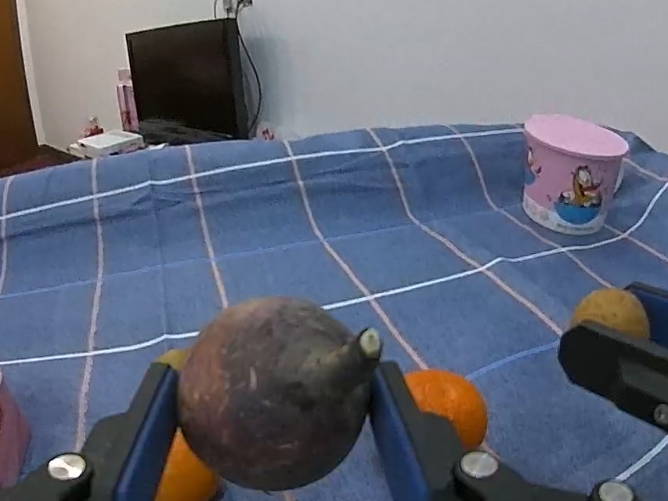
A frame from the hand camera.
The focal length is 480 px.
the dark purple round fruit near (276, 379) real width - 4 cm
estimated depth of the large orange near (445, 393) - 18 cm
